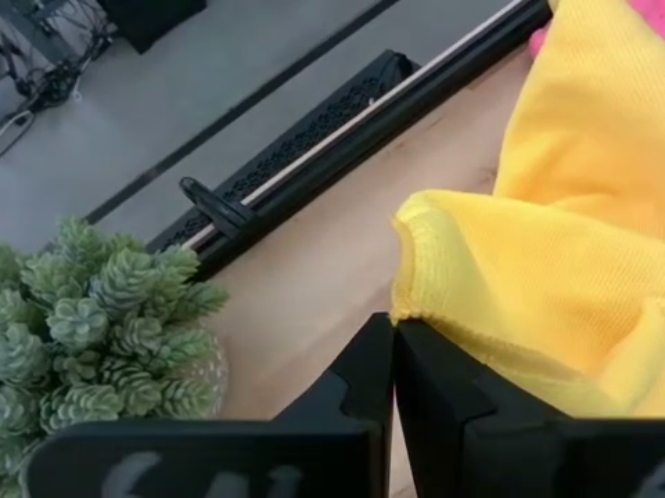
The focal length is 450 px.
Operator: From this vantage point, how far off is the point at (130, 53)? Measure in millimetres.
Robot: Around 2369 mm
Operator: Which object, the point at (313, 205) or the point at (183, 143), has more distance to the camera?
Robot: The point at (183, 143)
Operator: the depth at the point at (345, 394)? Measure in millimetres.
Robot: Around 64 mm
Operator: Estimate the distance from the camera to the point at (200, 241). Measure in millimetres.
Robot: Around 329 mm
